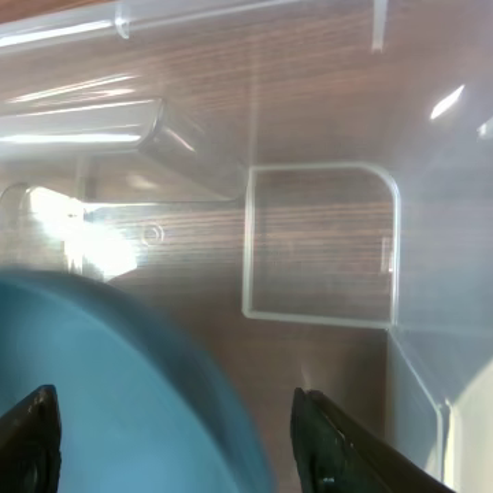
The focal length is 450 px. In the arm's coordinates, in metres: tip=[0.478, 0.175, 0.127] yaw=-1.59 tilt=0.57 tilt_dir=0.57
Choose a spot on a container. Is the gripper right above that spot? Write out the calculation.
Container: at (291, 163)
Going straight down, the gripper lands at: (279, 325)
Error right in the image ≈ 0.006 m
Error up in the image ≈ 0.080 m
Image right, in the arm's axes = (cos(yaw), sin(yaw)) = (cos(-1.59), sin(-1.59)) = (-0.019, -1.000)
Image up, in the arm's axes = (-sin(yaw), cos(yaw)) = (1.000, -0.019)
Move = error right × image right + error up × image up = 0.006 × (-0.019, -1.000) + 0.080 × (1.000, -0.019) = (0.080, -0.008) m
Target = tip + move = (0.478, 0.175) + (0.080, -0.008) = (0.558, 0.167) m
Length of the move = √(0.080² + (-0.008)²) = 0.080 m
Lined up (within 0.02 m)? 0.080 ≥ 0.02, so no
